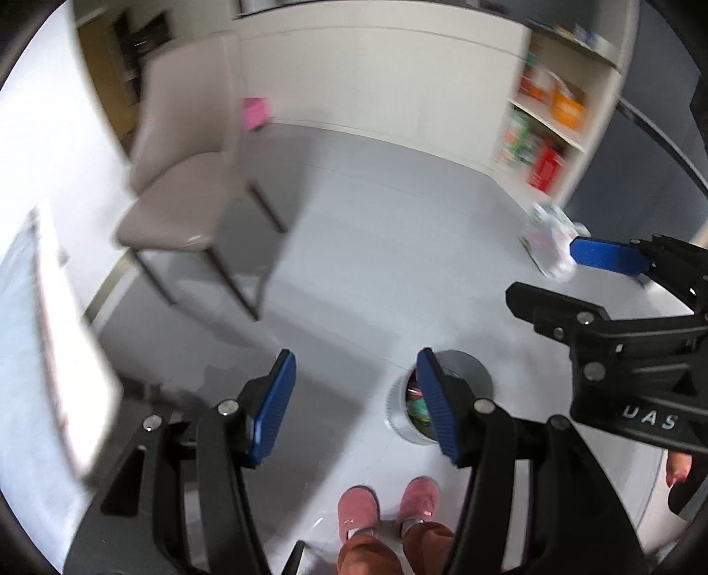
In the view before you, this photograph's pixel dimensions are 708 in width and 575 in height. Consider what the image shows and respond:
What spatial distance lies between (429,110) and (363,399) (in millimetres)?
1423

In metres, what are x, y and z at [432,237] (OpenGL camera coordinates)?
(0.330, 0.215, -1.111)

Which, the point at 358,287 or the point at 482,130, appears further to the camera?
the point at 482,130

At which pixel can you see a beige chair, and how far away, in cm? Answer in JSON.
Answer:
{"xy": [186, 177], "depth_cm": 71.0}

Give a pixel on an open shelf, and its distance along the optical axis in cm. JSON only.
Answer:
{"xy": [549, 133], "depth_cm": 100.5}

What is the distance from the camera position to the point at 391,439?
730 millimetres

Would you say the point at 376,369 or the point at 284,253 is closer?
the point at 376,369

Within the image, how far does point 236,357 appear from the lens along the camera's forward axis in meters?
0.87

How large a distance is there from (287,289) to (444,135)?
1.18 meters

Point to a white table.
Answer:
(49, 336)

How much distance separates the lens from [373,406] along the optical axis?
787mm

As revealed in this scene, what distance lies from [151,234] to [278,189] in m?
0.81

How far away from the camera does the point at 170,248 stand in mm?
612

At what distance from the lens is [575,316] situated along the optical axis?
0.237 ft

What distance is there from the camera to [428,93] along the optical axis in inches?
44.11

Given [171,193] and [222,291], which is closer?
[171,193]

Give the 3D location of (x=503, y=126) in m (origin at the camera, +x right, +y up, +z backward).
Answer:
(0.765, 0.834, -1.065)

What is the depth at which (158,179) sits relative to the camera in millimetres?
733

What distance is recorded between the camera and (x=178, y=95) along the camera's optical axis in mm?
569

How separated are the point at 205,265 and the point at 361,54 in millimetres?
1356
